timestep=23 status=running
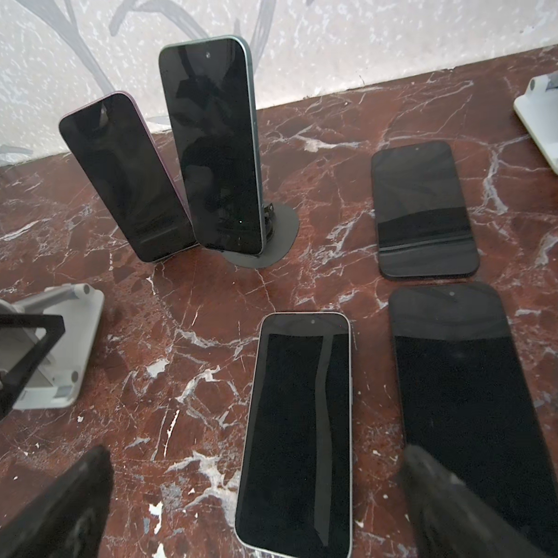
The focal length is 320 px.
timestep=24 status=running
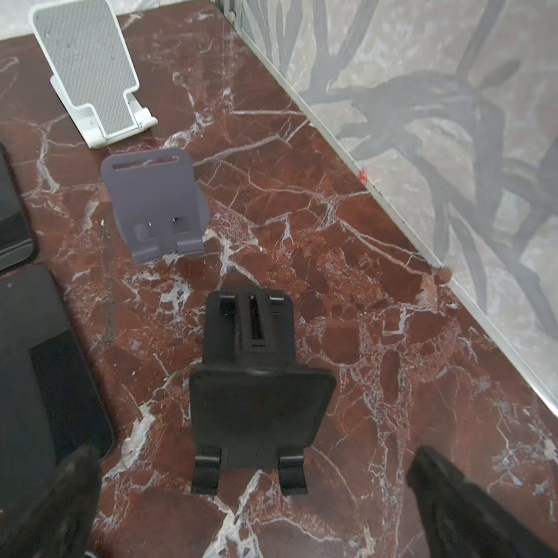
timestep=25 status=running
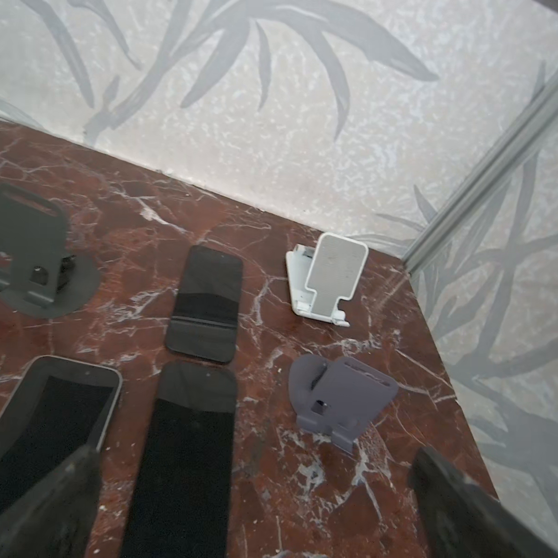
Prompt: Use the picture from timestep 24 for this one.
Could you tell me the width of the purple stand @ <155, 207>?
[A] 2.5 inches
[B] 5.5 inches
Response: A

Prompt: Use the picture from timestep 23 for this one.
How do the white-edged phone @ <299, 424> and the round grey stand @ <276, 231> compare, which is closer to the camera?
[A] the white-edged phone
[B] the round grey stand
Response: A

